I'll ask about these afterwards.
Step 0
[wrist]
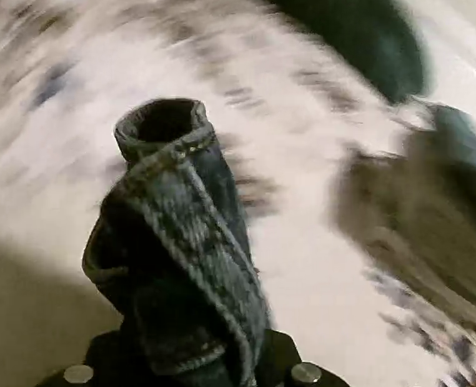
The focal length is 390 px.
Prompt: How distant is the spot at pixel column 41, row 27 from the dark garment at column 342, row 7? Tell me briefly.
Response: Best guess: 100.8 cm.

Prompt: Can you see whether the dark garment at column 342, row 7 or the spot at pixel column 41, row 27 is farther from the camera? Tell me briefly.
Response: The dark garment at column 342, row 7 sits farther back.

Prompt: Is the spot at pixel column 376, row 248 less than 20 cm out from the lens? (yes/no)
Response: No

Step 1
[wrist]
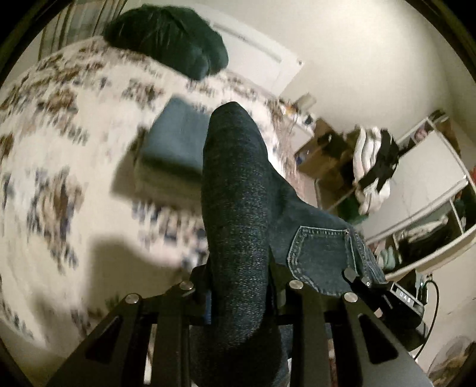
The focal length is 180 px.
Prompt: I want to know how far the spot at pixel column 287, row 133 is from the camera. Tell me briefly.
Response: The spot at pixel column 287, row 133 sits about 113.9 cm away.

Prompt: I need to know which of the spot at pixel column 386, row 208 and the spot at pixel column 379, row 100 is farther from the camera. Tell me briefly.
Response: The spot at pixel column 386, row 208 is farther.

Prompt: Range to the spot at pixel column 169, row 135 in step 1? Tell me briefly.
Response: The camera is 33.1 cm from the spot at pixel column 169, row 135 in step 1.

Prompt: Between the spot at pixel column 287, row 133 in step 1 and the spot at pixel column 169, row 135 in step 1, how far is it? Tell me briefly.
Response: Just about 98.6 cm.

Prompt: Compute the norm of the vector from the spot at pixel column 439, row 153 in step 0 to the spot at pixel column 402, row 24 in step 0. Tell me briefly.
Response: About 115.2 cm.

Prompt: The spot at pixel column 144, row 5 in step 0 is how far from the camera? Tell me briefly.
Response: The camera is 70.1 cm from the spot at pixel column 144, row 5 in step 0.

